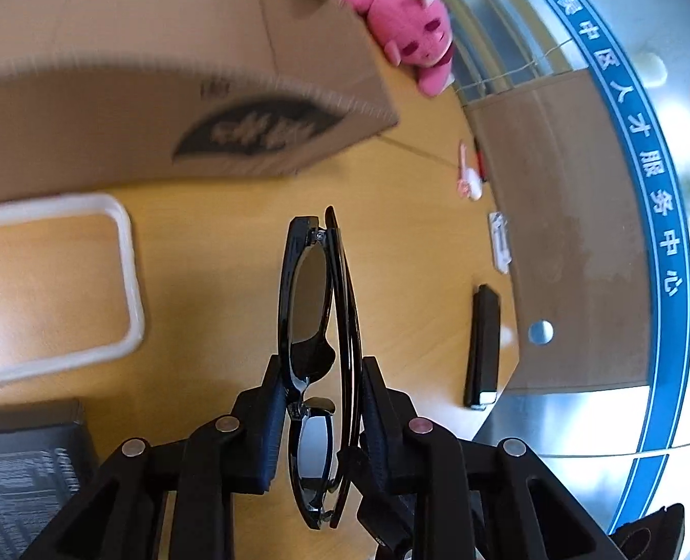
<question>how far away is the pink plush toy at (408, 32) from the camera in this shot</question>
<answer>approximately 0.309 meters</answer>
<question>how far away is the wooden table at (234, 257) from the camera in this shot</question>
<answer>approximately 0.160 meters</answer>
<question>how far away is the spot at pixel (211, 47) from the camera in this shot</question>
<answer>approximately 0.152 meters</answer>
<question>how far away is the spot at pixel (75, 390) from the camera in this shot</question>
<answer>approximately 0.089 meters</answer>
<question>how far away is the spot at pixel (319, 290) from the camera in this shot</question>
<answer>approximately 0.106 meters</answer>
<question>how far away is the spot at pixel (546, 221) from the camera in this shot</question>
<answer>approximately 0.547 meters</answer>
